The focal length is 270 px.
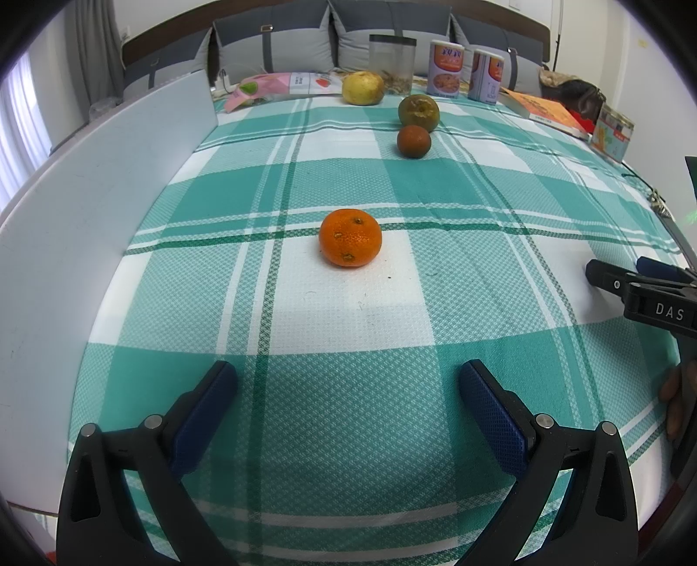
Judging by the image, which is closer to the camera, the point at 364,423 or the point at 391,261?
the point at 364,423

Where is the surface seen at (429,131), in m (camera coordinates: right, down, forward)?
(0.096, -0.177, 0.255)

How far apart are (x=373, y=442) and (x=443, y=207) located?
154 millimetres

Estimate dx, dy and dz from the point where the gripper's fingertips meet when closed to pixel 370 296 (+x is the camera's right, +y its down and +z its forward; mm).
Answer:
(13, -30, 2)

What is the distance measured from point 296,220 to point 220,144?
199 mm

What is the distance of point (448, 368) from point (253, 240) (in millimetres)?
133

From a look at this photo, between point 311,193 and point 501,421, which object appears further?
point 311,193

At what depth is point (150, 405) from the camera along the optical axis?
0.320 ft

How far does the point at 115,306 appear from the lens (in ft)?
0.436

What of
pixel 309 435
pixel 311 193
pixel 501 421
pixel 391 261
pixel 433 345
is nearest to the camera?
pixel 501 421

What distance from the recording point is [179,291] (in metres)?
0.138

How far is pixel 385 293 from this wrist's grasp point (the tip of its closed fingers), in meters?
0.038

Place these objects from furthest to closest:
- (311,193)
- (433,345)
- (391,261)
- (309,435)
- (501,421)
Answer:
(311,193) > (391,261) > (433,345) > (309,435) > (501,421)

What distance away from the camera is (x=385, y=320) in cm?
12.5

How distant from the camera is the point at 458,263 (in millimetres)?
143

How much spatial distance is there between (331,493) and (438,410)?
55 millimetres

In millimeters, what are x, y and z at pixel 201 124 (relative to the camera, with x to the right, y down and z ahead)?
(-200, -229, 285)

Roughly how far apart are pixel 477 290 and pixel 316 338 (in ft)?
0.286

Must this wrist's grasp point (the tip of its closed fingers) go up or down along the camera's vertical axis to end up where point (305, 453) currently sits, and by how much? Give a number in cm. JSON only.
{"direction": "down", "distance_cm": 3.0}

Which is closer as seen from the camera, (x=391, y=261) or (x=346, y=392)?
(x=346, y=392)

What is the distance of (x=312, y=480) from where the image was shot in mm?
83

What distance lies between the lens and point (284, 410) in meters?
0.101

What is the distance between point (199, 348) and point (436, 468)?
12.0cm

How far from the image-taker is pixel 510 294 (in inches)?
5.06

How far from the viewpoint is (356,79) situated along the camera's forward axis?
300 millimetres

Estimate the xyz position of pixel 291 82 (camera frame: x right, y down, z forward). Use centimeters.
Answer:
(-8.8, -34.0, 34.3)

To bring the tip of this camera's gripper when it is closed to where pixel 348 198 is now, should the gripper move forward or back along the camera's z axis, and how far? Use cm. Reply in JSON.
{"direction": "forward", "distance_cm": 5.3}
